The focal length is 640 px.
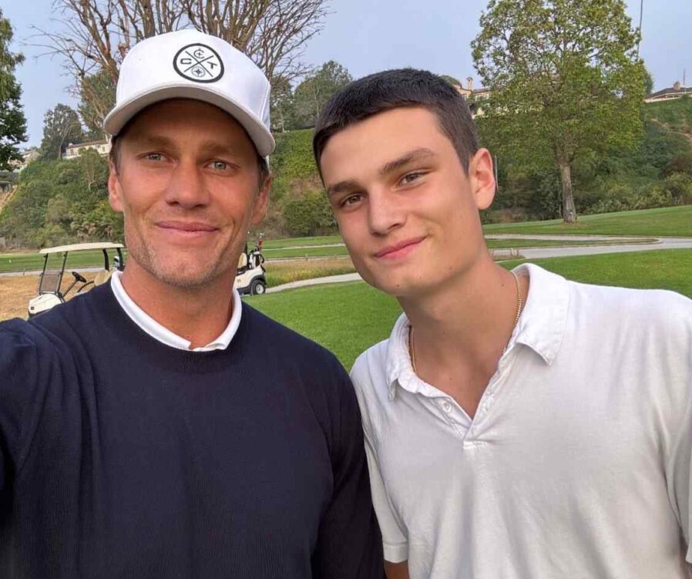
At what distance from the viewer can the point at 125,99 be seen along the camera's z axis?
162 cm

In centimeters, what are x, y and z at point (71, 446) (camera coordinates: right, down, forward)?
(-56, 32, 128)

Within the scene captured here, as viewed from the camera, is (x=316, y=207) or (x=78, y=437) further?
(x=316, y=207)

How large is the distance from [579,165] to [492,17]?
17.4 metres

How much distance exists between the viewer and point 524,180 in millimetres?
45194

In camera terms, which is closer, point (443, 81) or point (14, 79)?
point (443, 81)

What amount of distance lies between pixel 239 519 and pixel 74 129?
1562 centimetres

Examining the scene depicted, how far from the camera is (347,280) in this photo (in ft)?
55.0

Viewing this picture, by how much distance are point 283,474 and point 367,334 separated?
22.9ft

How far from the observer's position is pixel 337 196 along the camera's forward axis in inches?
67.2

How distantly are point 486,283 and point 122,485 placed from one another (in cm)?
99

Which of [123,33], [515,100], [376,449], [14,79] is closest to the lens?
[376,449]

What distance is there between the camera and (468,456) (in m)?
1.53

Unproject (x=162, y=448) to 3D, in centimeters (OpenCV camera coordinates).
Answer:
(-39, 34, 136)

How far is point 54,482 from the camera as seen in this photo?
4.13 ft

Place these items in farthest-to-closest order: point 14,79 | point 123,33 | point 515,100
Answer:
point 515,100 > point 14,79 > point 123,33

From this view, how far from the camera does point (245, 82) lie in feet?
5.53

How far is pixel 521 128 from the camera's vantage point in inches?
1104

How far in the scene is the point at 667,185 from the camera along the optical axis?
139ft

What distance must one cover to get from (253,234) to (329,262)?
1754 centimetres

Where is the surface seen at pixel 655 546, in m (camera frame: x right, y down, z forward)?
(0.69, 0.57, 1.45)

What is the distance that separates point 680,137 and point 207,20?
45409 millimetres

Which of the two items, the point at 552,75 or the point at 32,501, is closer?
the point at 32,501
